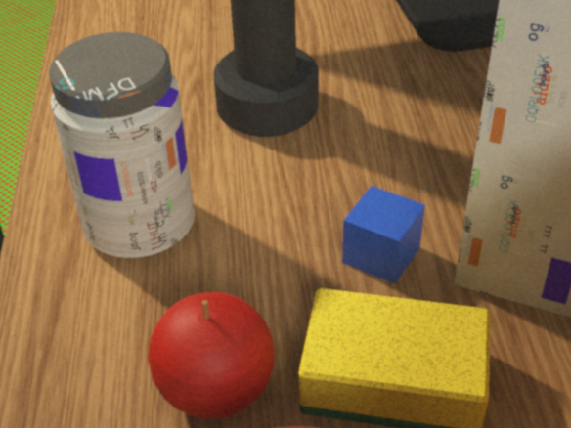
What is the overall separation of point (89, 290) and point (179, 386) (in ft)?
0.391

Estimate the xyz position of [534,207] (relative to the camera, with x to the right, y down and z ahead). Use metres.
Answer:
(0.122, -0.003, 0.431)

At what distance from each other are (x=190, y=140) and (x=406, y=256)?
181 mm

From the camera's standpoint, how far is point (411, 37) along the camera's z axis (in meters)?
0.678

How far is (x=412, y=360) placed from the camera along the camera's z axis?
410 millimetres

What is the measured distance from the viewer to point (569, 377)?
1.446 feet

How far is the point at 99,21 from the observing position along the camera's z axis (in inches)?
27.83

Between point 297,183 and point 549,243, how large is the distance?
0.172 m

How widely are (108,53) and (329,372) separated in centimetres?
20.1

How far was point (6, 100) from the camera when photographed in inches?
80.86

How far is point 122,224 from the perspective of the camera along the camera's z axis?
1.585 feet

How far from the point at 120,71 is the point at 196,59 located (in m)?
0.224

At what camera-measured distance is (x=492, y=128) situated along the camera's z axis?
411 mm

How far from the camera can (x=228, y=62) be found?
596 millimetres

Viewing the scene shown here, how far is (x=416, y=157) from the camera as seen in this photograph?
0.571 metres

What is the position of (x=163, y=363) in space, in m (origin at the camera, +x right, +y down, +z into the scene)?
(-0.056, 0.068, 0.398)

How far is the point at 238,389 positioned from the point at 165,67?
6.59 inches

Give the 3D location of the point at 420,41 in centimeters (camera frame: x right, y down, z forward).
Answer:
(10.4, -13.2, 67.4)
